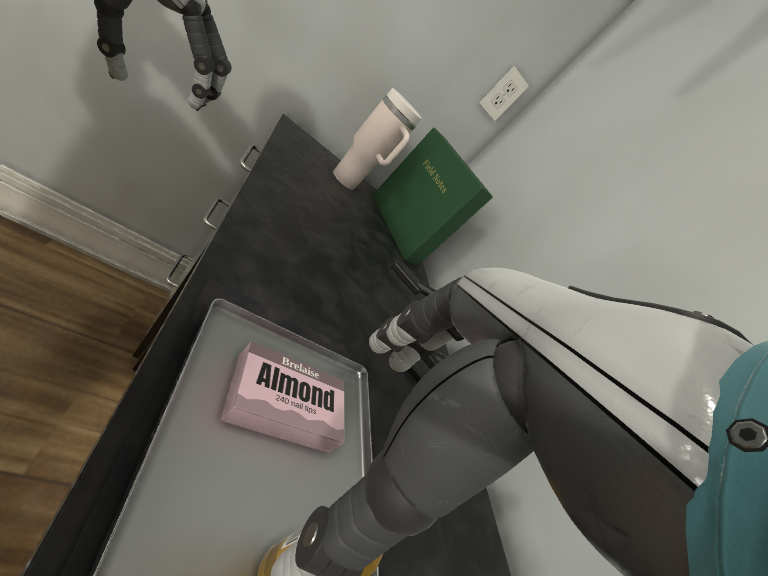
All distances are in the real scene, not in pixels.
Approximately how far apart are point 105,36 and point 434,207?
1.973ft

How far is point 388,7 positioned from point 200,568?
1005 mm

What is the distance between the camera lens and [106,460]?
22.9 centimetres

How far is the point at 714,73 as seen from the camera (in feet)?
1.878

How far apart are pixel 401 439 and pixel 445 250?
0.850 metres

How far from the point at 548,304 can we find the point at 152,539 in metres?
0.271

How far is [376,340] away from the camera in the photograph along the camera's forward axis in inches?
7.93

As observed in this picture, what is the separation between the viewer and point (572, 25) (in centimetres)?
84.6

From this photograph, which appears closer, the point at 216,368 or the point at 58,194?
the point at 216,368

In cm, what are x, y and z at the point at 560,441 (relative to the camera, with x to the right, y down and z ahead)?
(3.1, 2.7, 6.2)

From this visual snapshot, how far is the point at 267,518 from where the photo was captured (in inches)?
10.57

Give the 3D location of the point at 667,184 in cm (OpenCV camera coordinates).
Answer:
(43.7, -15.9, 54.1)

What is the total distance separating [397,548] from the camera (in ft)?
1.099

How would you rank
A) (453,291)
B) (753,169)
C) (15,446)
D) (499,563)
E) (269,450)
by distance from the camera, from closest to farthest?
(453,291), (269,450), (499,563), (753,169), (15,446)

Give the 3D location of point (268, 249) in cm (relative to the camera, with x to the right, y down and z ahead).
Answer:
(-16.1, -5.4, 49.1)

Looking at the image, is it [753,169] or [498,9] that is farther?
[498,9]

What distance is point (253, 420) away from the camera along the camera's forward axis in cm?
29.2

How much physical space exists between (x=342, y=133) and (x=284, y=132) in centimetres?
19.9

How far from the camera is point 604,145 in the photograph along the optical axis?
676 mm

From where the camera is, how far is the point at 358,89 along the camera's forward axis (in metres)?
0.897

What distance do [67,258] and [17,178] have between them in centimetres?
23.8

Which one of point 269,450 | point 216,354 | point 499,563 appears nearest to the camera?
point 269,450

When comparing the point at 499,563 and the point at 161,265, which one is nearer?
the point at 499,563
